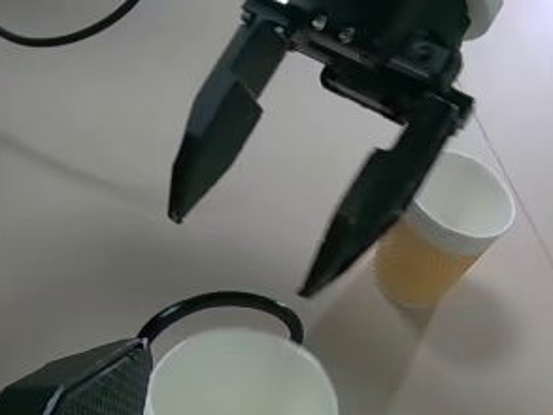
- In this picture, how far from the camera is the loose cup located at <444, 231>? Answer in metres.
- ~0.420m.
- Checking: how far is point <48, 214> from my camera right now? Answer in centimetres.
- ~45.5cm.
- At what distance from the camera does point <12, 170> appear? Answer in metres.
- ~0.467m.
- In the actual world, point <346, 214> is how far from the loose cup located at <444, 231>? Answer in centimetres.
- ~17.7cm.
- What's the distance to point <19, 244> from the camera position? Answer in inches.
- ~17.1in.
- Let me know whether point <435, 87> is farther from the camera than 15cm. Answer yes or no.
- Yes.
